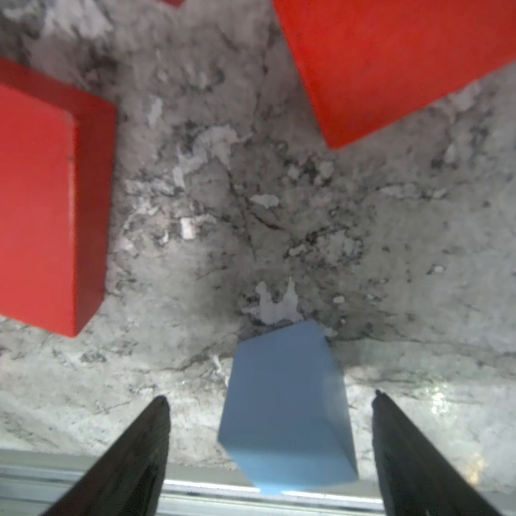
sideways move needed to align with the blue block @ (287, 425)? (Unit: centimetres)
0.4 to the right
